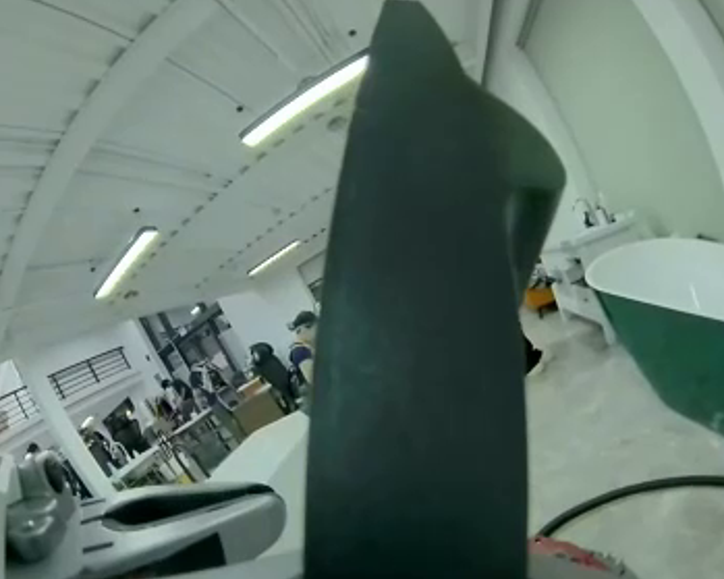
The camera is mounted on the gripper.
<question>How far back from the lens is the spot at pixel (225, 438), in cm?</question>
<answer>472.2 cm</answer>
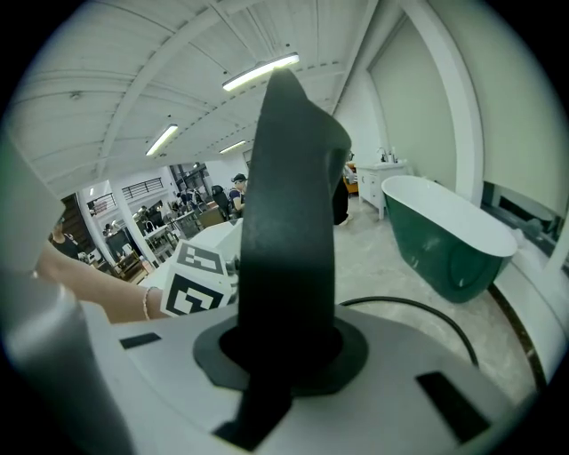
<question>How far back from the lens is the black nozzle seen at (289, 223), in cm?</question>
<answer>6.3 cm</answer>
